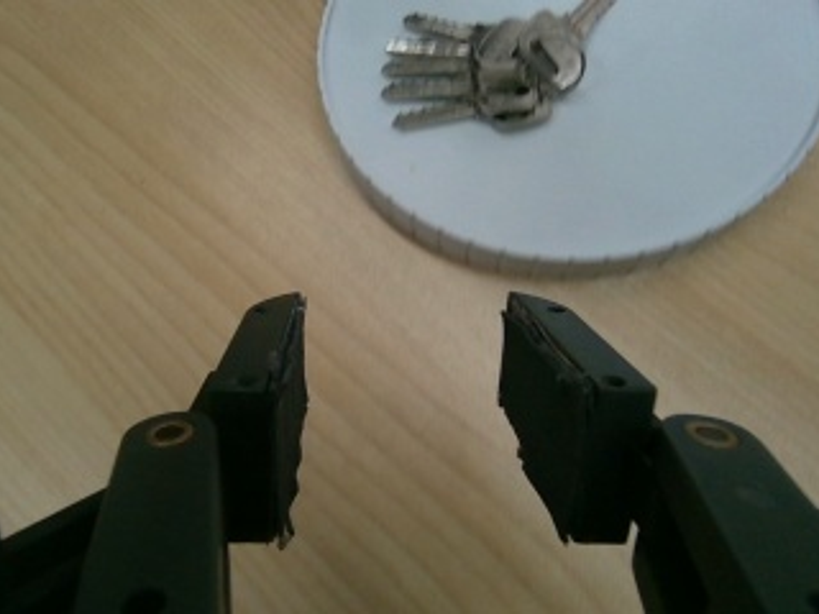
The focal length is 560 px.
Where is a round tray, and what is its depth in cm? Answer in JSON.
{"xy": [684, 129], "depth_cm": 17.4}
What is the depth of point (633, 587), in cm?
15.1
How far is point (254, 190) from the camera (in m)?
0.20
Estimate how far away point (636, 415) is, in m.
0.07
